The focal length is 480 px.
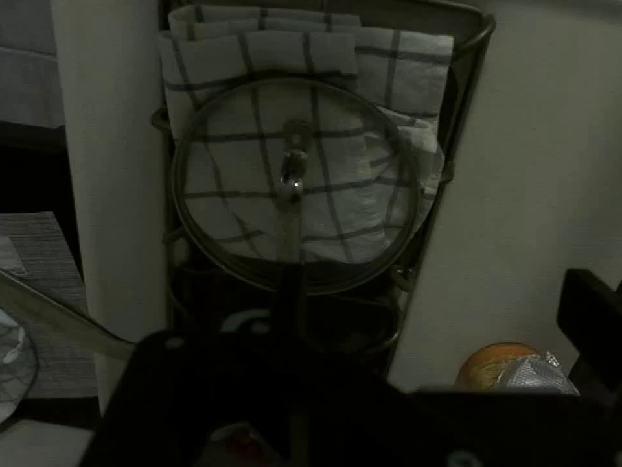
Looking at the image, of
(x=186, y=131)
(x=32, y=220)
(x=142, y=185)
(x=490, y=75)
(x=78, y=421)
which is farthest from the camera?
(x=78, y=421)

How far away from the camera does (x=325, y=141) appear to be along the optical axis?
0.966 feet

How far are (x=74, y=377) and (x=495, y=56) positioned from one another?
75.0 centimetres

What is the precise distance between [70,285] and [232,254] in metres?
0.421

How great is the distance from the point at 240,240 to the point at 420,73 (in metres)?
0.167

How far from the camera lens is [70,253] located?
2.140 ft

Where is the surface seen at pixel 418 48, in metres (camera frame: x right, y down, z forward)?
(0.059, -0.102, 0.259)

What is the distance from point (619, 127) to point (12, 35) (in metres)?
1.447

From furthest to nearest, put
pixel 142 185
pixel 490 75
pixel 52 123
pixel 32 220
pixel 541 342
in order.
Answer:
pixel 52 123 > pixel 32 220 > pixel 541 342 > pixel 142 185 > pixel 490 75

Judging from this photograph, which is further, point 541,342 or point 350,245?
point 541,342

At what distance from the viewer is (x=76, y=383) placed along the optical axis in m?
0.771

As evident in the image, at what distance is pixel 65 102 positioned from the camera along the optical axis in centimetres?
36.6

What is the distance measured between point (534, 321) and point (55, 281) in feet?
2.005

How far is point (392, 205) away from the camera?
0.322 m

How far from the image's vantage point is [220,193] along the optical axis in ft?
1.055

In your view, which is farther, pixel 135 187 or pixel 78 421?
pixel 78 421

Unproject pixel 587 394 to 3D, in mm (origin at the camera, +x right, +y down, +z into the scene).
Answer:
(271, 157, 448)

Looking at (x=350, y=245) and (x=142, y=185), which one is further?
(x=142, y=185)

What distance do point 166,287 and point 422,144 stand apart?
27.5cm

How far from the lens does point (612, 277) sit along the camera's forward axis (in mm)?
386

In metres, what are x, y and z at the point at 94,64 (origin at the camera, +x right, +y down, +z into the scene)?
(-0.154, -0.120, 0.350)

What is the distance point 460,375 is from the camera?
0.452 m

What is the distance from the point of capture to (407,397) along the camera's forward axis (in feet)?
0.277
